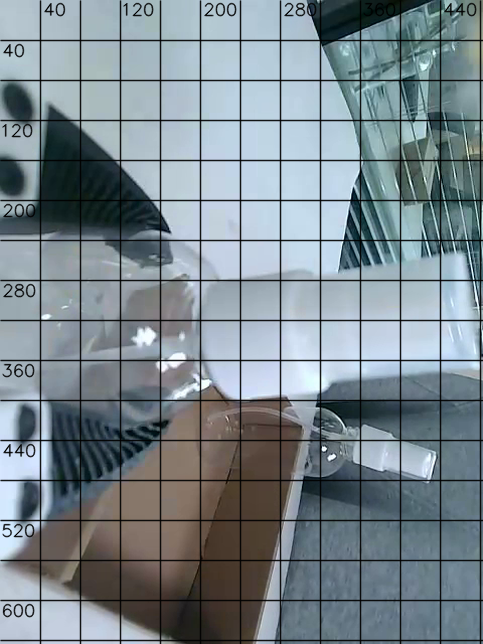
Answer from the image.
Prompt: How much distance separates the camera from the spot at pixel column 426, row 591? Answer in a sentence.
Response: The camera is separated from the spot at pixel column 426, row 591 by 379 mm.

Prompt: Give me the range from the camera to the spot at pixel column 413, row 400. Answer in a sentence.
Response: The z-distance from the camera to the spot at pixel column 413, row 400 is 549 mm.

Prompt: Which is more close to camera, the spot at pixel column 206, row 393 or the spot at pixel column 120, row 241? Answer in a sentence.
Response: Out of the spot at pixel column 206, row 393 and the spot at pixel column 120, row 241, closest to the camera is the spot at pixel column 120, row 241.

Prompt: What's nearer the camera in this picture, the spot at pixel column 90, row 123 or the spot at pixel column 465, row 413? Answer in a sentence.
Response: In this photo, of the spot at pixel column 90, row 123 and the spot at pixel column 465, row 413, the one closer to the camera is the spot at pixel column 90, row 123.

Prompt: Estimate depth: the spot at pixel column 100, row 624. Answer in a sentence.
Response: The estimated depth of the spot at pixel column 100, row 624 from the camera is 249 mm.

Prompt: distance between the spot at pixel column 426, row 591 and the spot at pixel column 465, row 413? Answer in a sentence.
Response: The actual distance between the spot at pixel column 426, row 591 and the spot at pixel column 465, row 413 is close to 201 mm.

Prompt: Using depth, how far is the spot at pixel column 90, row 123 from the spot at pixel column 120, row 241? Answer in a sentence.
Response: The 3D distance between the spot at pixel column 90, row 123 and the spot at pixel column 120, row 241 comes to 207 mm.

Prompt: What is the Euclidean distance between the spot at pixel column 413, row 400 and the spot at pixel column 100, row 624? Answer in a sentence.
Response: The distance separating the spot at pixel column 413, row 400 and the spot at pixel column 100, row 624 is roughly 421 mm.

